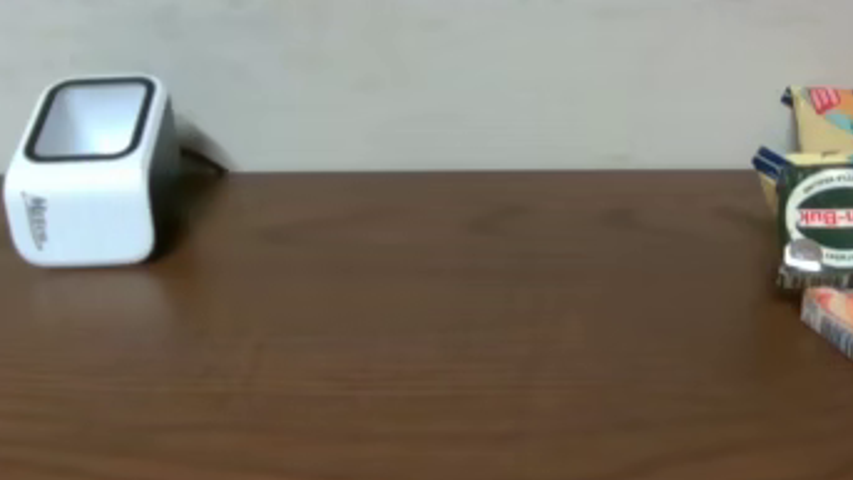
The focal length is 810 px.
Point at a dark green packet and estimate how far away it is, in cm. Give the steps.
Location: (844, 220)
Endpoints: (842, 162), (848, 287)
Size in pixels = √((848 - 842)² + (287 - 162)²) = 125 px
Physical size ≈ 6.7 cm
Distance = focal length · physical size / size in pixels = 810 · 6.7 / 125 = 43.4 cm
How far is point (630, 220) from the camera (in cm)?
54.1
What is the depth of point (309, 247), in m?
0.52
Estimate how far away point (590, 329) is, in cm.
43.5
